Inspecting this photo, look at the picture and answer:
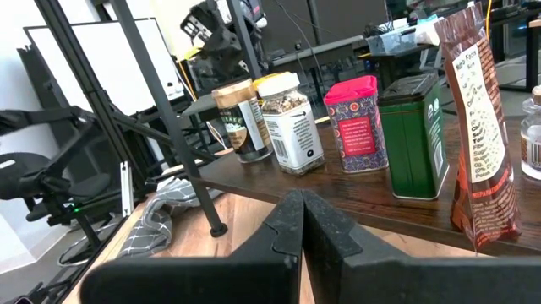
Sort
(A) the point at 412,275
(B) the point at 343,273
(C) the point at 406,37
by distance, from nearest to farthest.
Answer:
(A) the point at 412,275 < (B) the point at 343,273 < (C) the point at 406,37

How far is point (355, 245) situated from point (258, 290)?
3.4 centimetres

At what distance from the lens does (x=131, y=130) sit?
31.09 inches

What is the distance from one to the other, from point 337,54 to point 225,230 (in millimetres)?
1126

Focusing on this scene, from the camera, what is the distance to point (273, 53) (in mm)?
1458

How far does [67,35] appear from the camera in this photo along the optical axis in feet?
2.10

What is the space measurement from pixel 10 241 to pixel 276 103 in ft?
10.57

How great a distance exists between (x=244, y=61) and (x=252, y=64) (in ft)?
0.07

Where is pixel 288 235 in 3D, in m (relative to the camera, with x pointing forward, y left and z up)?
(0.067, -0.003, -0.020)

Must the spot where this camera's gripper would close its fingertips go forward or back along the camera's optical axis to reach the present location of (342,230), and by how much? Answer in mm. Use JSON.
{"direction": "back", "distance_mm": 39}

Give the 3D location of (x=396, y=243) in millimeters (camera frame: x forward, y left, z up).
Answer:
(313, -139, -104)

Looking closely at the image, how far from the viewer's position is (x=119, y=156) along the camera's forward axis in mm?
731

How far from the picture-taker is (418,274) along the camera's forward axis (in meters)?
0.04

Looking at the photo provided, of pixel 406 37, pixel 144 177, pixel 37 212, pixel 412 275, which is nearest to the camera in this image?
pixel 412 275

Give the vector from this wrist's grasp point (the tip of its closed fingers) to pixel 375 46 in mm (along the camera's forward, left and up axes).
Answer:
(2205, -841, 923)

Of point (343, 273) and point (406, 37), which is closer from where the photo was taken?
point (343, 273)

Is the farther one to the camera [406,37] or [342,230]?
[406,37]

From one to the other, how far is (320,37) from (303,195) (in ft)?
5.14

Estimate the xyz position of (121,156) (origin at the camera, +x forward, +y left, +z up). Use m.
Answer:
(0.732, 0.415, -0.009)

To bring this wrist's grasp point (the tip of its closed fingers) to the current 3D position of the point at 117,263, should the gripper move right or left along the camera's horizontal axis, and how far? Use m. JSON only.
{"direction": "left", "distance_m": 0.031}

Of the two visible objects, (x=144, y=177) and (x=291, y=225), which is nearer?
(x=291, y=225)

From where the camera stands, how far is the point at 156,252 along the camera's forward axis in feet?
1.47

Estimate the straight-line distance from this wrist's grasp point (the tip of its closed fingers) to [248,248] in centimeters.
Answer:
5.1

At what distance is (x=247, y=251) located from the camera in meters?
0.06

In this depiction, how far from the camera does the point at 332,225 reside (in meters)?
0.07

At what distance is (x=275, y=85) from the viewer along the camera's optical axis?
31.6cm

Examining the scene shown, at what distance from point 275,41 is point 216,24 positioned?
1035mm
